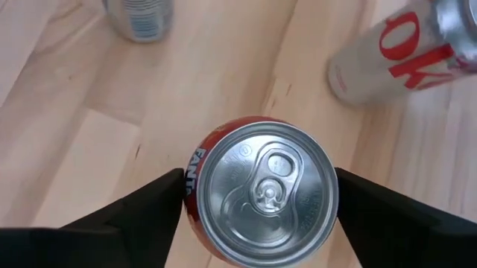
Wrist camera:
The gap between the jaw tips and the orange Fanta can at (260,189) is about 2.2 centimeters.
